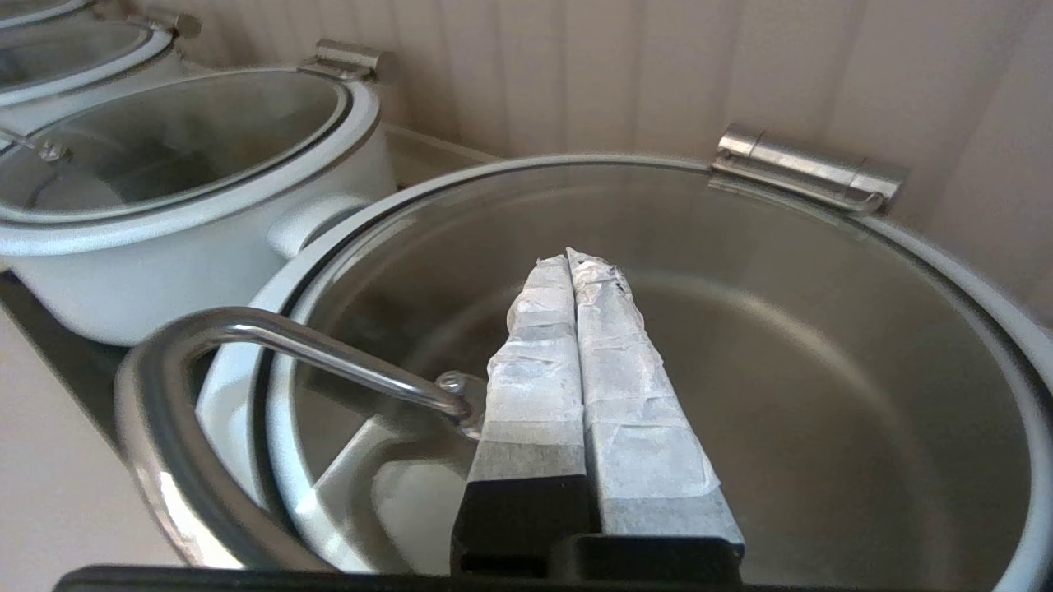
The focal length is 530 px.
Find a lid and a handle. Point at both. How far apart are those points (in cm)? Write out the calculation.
Lid: pixel (177, 141), depth: about 53.3 cm
Handle: pixel (305, 223), depth: about 37.8 cm
Offset across the image: about 22.4 cm
Depth offset = 53.3 - 37.8 = 15.5 cm
Straight-line distance = sqrt(offset across the image^2 + depth offset^2) = sqrt(22.4^2 + 15.5^2) = 27.2 cm
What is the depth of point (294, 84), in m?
0.53
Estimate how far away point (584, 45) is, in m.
0.45
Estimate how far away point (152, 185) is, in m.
0.50
